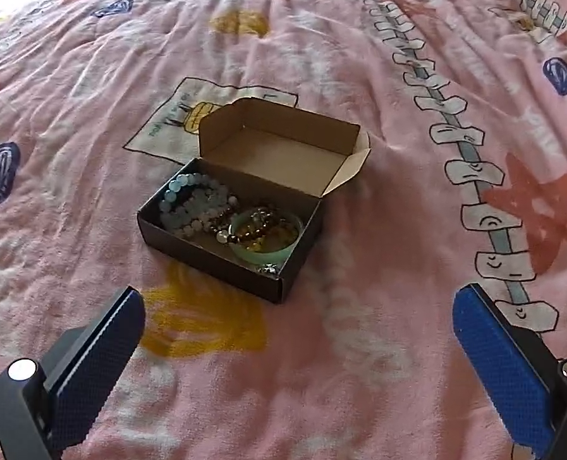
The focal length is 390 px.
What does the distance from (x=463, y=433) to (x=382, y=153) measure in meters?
0.317

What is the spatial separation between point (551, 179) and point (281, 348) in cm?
38.2

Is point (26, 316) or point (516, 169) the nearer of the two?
point (26, 316)

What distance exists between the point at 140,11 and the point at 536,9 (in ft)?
3.207

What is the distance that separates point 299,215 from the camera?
1.276 feet

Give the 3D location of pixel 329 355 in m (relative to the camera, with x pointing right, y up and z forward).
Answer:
(0.036, -0.102, 0.300)

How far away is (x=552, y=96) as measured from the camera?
48.0cm

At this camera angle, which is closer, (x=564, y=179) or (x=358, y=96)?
(x=564, y=179)

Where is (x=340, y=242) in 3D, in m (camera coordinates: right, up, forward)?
(0.055, -0.012, 0.372)

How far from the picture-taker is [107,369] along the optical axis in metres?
0.092

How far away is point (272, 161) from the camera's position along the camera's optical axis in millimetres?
422

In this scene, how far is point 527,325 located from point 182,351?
0.305 meters

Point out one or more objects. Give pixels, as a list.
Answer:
- box (222, 252)
- bracelets (190, 205)

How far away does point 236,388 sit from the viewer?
0.287m

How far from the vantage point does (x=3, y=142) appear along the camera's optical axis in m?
0.473

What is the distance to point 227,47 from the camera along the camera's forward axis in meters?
0.616

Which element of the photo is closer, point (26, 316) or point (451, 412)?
point (451, 412)

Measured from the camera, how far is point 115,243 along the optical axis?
37.5cm
